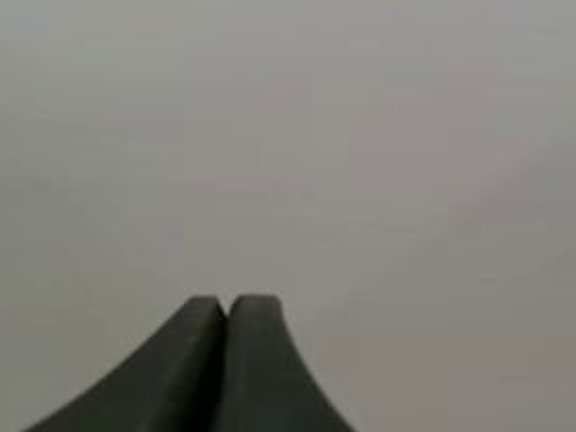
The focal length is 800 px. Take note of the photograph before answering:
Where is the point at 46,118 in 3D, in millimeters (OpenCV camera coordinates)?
(-99, -40, 331)

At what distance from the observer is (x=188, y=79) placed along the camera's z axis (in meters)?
0.33

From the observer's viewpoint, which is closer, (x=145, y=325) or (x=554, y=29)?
(x=554, y=29)

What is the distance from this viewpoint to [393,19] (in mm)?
321

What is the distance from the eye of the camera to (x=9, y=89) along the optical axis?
1.071ft

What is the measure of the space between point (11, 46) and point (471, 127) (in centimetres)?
19.3

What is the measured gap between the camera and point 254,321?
0.363ft

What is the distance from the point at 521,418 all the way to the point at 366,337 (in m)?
0.09

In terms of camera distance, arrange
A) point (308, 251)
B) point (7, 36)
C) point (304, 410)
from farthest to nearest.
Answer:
point (308, 251) → point (7, 36) → point (304, 410)

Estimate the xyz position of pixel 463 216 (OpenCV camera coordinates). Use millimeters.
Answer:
(77, 0, 352)

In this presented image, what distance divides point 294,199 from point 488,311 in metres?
0.10

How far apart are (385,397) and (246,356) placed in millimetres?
297

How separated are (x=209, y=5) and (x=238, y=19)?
1.3 cm

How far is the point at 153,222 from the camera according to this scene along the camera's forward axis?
34.8 cm

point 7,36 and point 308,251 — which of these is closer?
point 7,36

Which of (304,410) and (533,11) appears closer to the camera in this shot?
(304,410)

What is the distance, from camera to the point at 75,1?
1.032 ft

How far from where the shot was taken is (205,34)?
0.32m

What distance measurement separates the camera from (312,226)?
1.153 feet

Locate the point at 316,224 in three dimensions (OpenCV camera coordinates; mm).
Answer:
(13, 3, 351)

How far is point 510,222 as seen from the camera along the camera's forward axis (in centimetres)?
35.4

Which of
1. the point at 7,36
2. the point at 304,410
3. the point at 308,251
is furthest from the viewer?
the point at 308,251

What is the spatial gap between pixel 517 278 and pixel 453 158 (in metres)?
0.07
